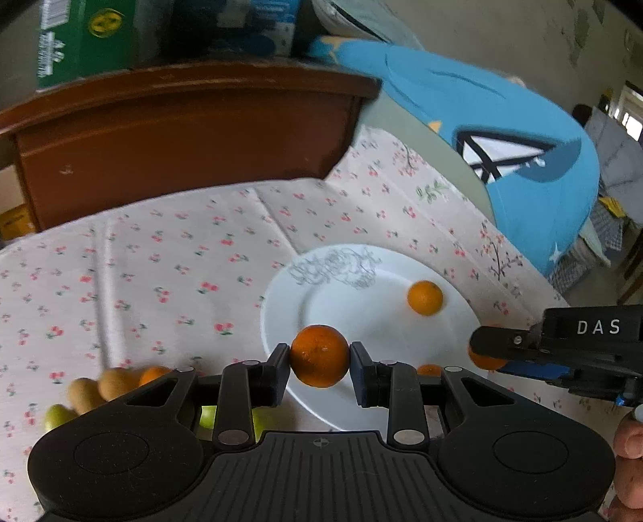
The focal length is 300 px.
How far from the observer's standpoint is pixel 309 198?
0.396m

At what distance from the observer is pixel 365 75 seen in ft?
1.109

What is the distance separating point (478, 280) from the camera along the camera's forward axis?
0.299 metres

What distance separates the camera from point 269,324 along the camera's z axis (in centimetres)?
23.0

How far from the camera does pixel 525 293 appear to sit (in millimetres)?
259

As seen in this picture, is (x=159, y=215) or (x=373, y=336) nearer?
(x=373, y=336)

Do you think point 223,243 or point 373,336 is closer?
point 373,336

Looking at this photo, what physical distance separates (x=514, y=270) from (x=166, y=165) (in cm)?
40.5

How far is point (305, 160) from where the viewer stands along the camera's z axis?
0.408 meters

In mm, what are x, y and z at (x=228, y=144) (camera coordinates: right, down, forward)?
(-115, -164, 332)

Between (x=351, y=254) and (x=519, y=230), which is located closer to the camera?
(x=519, y=230)

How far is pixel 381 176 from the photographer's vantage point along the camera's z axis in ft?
1.247

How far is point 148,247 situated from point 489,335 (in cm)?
31.2

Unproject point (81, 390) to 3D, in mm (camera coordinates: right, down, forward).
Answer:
(-163, 77, 144)

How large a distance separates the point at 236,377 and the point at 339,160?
1.342 feet

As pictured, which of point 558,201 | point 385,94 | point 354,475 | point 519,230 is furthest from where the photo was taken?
point 385,94

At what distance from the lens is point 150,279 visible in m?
0.249

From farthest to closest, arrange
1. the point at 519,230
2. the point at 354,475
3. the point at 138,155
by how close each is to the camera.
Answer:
the point at 138,155 > the point at 519,230 > the point at 354,475

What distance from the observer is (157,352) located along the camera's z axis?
0.203 meters

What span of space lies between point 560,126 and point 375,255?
0.240 m

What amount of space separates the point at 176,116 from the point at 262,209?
15.6 cm

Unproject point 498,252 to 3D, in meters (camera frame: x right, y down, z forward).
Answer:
(0.182, -0.025, 0.272)

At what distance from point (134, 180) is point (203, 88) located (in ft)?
0.449
